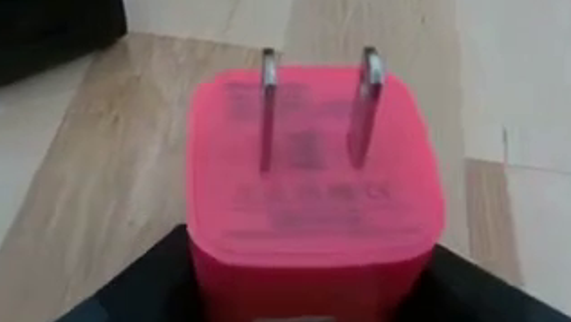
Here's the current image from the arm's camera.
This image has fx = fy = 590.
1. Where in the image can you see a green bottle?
The camera can't see the green bottle from here.
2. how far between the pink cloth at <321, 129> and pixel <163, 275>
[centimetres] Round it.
I don't see the pink cloth anywhere in the frame.
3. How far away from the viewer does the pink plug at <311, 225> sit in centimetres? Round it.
7 cm
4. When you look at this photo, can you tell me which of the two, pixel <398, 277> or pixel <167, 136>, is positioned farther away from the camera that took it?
pixel <167, 136>
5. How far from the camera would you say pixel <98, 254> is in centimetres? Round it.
11 cm
